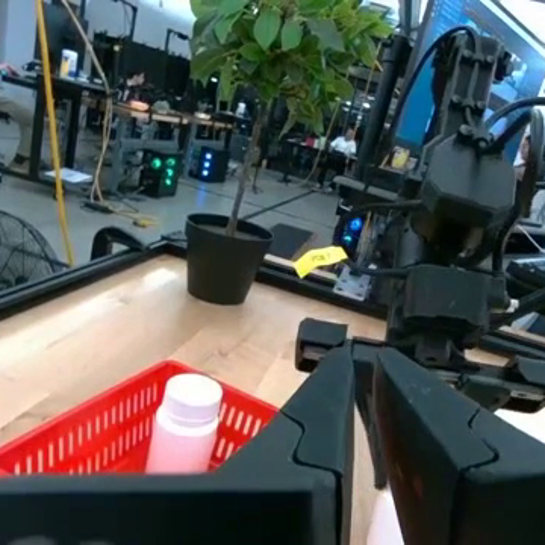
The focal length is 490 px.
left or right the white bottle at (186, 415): left
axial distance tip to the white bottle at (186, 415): 155 millimetres
